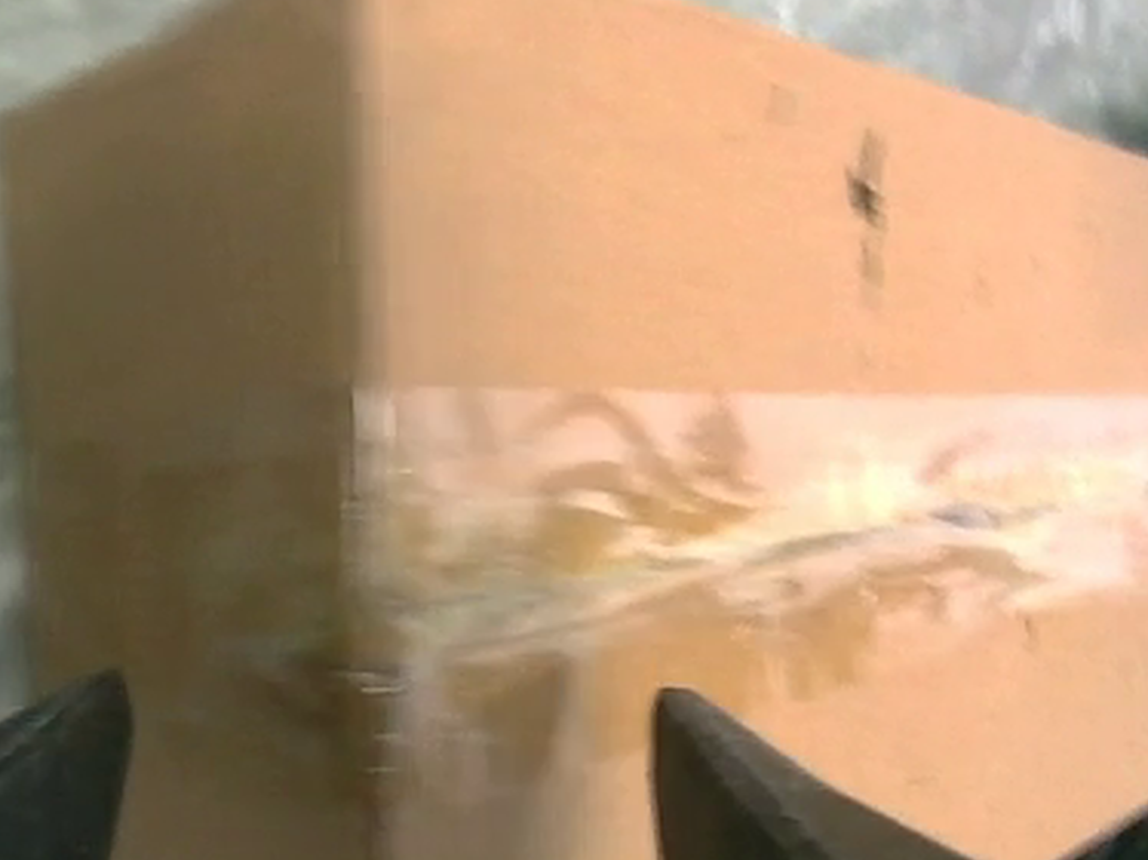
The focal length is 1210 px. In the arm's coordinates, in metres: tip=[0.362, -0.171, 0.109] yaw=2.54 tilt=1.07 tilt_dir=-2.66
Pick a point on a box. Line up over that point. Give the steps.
Box: pixel (535, 342)
Where the gripper would land: (384, 709)
Offset right in the picture: about 0.017 m
Offset up in the picture: about 0.047 m
Picture right, in the arm's axes = (cos(yaw), sin(yaw)) = (cos(2.54), sin(2.54)) = (-0.824, 0.566)
Picture up, in the arm's axes = (-sin(yaw), cos(yaw)) = (-0.566, -0.824)
Move = offset right * picture right + offset up * picture up = 0.017 * (-0.824, 0.566) + 0.047 * (-0.566, -0.824) = (-0.041, -0.029) m
New position = tip + move = (0.362, -0.171) + (-0.041, -0.029) = (0.321, -0.200) m
Length of the move = sqrt((-0.041)^2 + (-0.029)^2) = 0.050 m
Lined up before moving (within 0.02 m)? 0.050 >= 0.02, so no
